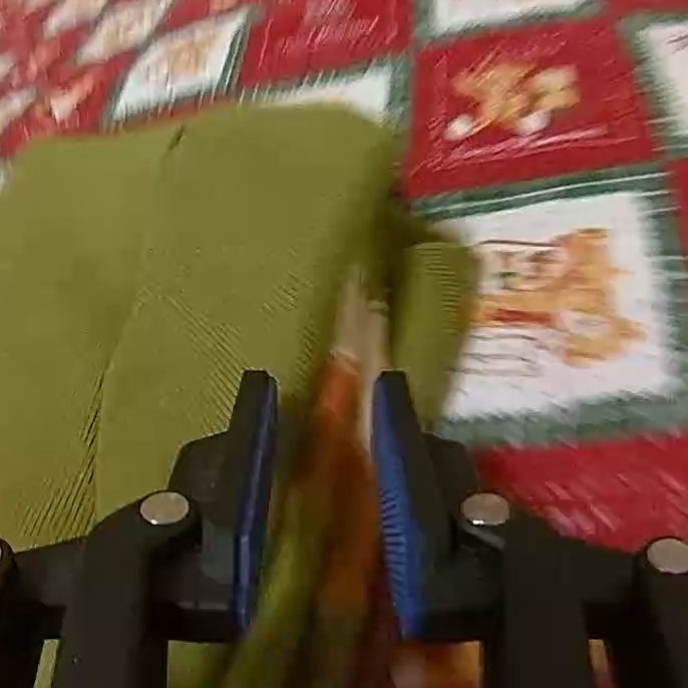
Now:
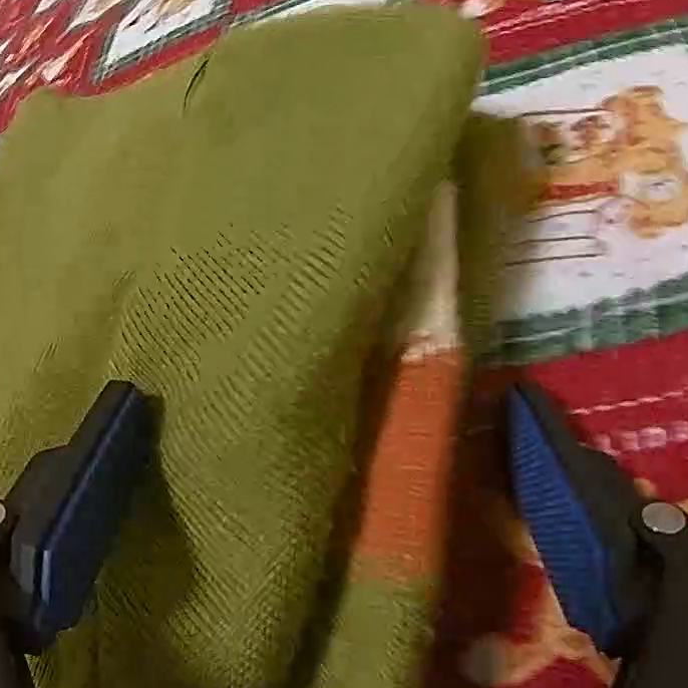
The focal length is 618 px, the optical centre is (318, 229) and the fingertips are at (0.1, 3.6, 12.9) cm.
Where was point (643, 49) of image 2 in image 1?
[600, 192]
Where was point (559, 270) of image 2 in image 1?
[496, 382]
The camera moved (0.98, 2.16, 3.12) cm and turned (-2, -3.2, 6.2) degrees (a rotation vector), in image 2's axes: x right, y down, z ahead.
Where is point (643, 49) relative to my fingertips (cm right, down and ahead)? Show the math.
Match in image 1: (600, 192)
Lens distortion: too large to triangulate
Estimated depth ~ 14.9 cm
Right of the camera ~ 9.0 cm
Down from the camera ~ -5.0 cm
From the fingertips = (right, down, depth) - fingertips = (9.0, -5.0, 14.9) - (0.1, 3.6, 12.9) = (8.9, -8.6, 2.0) cm
Would closing now pinch that exact spot? no
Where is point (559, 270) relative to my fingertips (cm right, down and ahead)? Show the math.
Match in image 1: (496, 382)
Lens distortion: too large to triangulate
Estimated depth ~ 12.6 cm
Right of the camera ~ 5.2 cm
Down from the camera ~ 0.9 cm
From the fingertips = (right, down, depth) - fingertips = (5.2, 0.9, 12.6) - (0.1, 3.6, 12.9) = (5.1, -2.7, -0.3) cm
Would closing now pinch that exact spot? no
